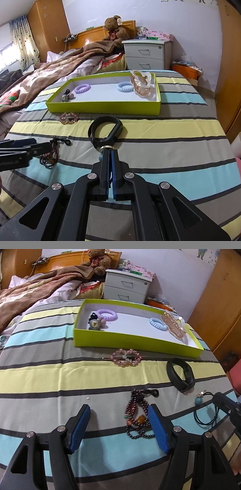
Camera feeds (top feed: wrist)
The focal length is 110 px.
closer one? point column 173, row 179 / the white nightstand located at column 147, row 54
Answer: It looks like point column 173, row 179 is nearer.
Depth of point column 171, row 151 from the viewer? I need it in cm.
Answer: I'd say 15.7 centimeters.
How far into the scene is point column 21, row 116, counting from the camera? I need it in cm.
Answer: It's roughly 29.1 centimeters from the lens.
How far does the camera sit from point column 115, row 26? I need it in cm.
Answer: Somewhere near 92.9 centimeters.
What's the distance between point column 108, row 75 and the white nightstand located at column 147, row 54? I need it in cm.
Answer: They're about 75.1 centimeters apart.
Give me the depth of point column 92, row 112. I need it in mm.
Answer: 241 millimeters from the camera.
